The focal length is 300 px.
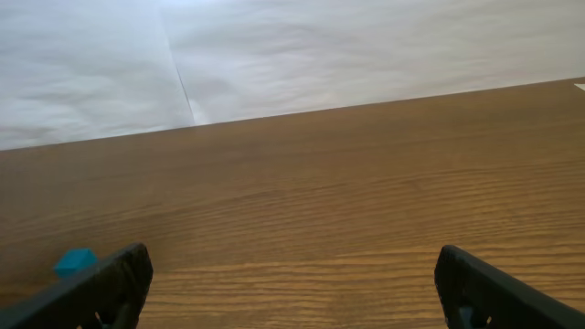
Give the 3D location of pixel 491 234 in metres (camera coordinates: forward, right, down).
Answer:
(0.305, 0.206, 0.069)

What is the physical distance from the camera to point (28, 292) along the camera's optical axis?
32.4 centimetres

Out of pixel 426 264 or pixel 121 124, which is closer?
pixel 426 264

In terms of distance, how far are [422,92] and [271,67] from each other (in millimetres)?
310

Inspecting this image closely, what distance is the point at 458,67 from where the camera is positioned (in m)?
0.580

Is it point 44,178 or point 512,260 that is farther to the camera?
point 44,178

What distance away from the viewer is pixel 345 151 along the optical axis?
480mm

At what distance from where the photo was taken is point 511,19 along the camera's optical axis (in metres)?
0.535

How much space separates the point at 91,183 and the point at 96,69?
0.238 meters

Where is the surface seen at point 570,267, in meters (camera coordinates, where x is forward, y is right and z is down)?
(0.263, 0.247, 0.088)

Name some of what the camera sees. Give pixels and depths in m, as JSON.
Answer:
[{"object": "small blue block", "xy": [75, 261], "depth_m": 0.317}]

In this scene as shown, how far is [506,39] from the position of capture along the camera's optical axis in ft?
1.816

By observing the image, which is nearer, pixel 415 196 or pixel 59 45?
pixel 415 196

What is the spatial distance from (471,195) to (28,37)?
781 mm

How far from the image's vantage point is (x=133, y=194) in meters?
0.458

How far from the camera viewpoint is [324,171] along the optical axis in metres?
0.441

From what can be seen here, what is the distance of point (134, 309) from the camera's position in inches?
3.53

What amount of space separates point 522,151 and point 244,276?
410mm
